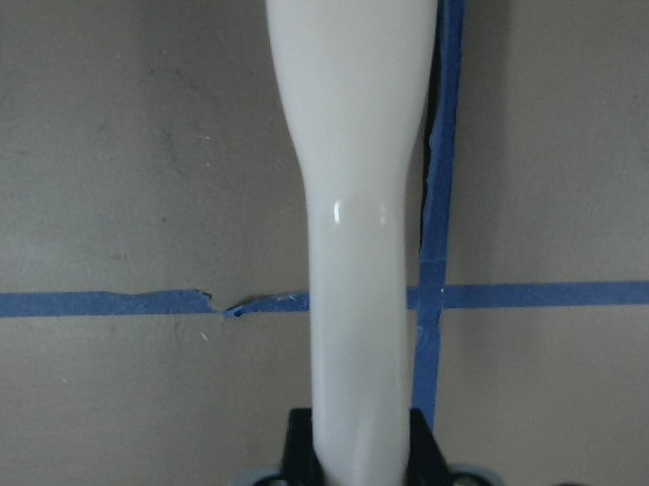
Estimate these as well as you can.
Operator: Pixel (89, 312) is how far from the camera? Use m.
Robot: Around 0.21 meters.
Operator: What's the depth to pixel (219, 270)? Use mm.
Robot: Close to 201 millimeters.
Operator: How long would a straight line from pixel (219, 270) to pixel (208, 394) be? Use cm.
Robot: About 6 centimeters apart.
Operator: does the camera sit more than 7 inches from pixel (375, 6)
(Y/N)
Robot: N
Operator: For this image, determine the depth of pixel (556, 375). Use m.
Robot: Roughly 0.22 meters.
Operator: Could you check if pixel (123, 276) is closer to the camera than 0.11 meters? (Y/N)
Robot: N
